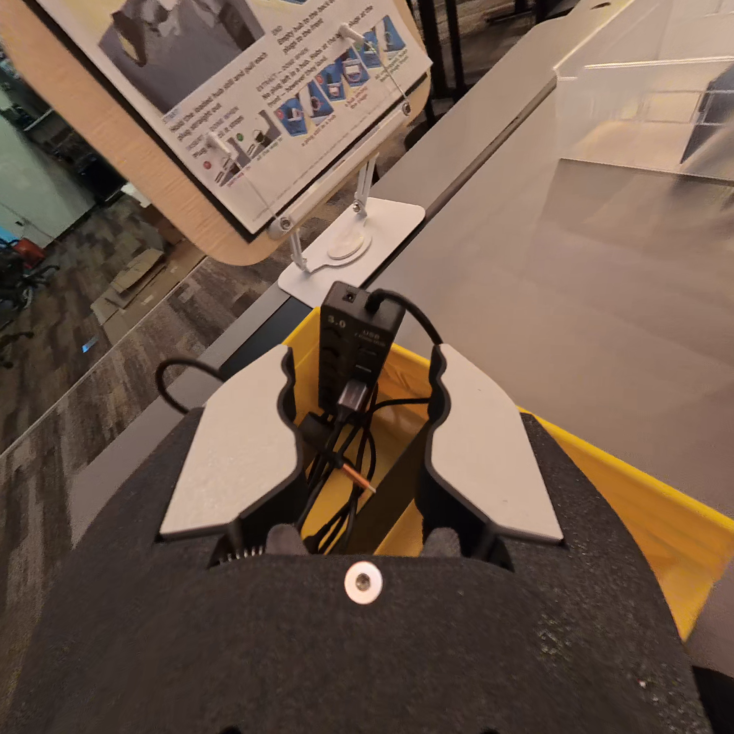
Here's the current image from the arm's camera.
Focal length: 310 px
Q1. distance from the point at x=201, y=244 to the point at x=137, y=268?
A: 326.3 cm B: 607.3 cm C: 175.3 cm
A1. A

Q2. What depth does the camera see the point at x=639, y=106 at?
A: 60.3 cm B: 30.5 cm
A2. B

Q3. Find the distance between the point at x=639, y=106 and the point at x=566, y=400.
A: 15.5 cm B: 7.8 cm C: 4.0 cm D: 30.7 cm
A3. D

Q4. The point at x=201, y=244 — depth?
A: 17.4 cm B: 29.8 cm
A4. B

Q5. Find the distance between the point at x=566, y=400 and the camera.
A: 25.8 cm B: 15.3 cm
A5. A

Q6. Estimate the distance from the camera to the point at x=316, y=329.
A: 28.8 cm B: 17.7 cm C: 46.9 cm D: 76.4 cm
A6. A

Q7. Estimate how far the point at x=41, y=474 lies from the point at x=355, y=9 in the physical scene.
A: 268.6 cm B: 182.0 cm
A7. A

